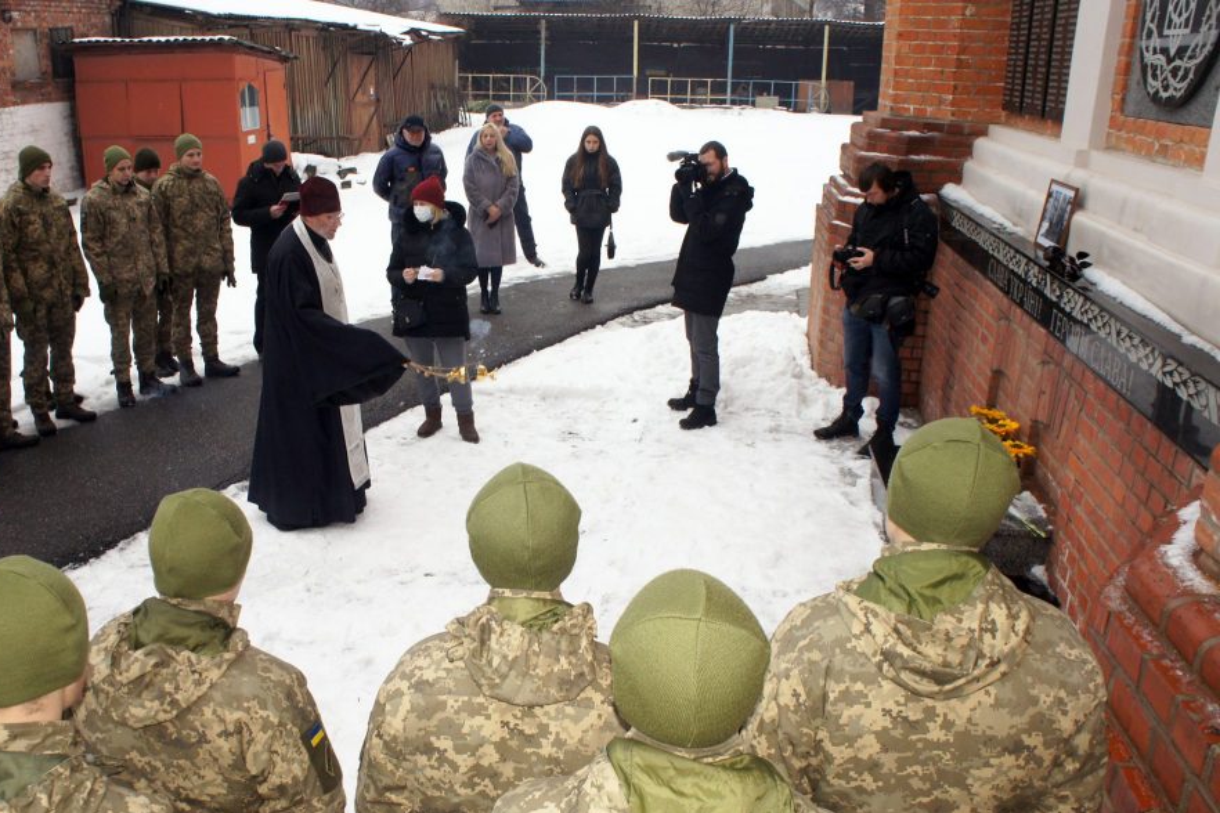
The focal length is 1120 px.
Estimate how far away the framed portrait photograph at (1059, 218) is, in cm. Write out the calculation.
Opposite edges: (1064, 182), (1045, 249)
Real size ≈ 30.3 cm
Size in the image = √((1064 - 1045)² + (249 - 182)²) = 70 px
Depth = focal length × real size / size in the image = 1120 × 30.3 / 70 = 484.8 cm
